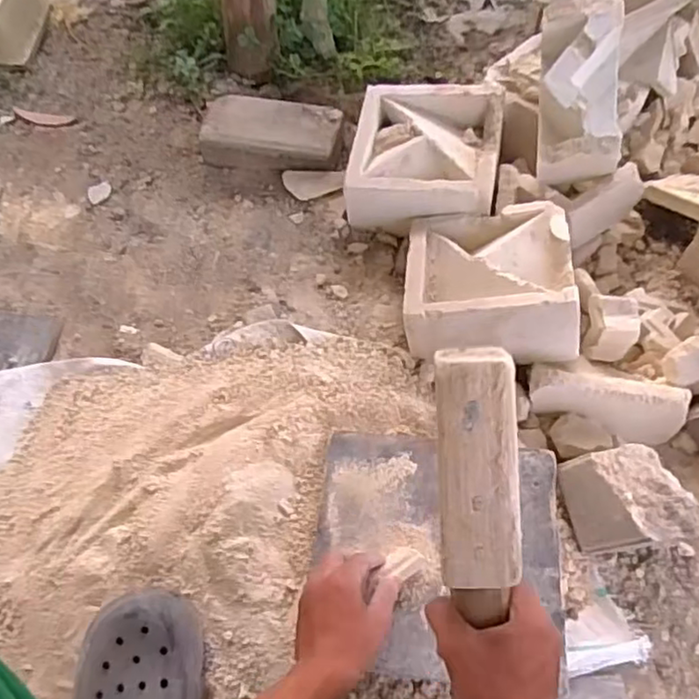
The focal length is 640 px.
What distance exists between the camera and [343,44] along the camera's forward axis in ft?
3.615

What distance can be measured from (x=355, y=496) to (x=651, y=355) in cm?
42.4

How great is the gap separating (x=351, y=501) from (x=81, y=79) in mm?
931

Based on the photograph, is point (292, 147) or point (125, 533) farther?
point (292, 147)

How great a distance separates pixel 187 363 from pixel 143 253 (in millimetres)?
224

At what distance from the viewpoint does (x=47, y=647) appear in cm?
60.0

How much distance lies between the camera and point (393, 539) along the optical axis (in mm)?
647

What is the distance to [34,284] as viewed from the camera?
0.899m

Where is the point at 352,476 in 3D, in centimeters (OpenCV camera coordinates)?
(0.2, 13.7, 67.8)

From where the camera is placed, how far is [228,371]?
773 mm

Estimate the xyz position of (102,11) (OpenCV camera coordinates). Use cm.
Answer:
(-47.5, -64.4, 127.0)

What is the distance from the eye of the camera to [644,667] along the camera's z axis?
2.135 ft

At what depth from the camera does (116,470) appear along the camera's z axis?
2.207ft

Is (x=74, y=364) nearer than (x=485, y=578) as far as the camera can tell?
No

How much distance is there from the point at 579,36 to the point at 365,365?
48.3cm

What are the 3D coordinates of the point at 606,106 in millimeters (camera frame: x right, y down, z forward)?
(341, -321, 902)

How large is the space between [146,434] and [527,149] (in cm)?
66.2

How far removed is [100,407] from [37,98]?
0.667 m

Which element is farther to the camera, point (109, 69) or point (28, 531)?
point (109, 69)

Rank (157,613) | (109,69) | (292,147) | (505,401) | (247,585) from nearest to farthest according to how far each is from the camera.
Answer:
(505,401), (157,613), (247,585), (292,147), (109,69)

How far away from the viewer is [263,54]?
107.1 cm

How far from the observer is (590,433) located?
0.750 meters

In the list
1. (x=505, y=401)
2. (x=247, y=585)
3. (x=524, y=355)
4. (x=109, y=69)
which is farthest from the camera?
(x=109, y=69)
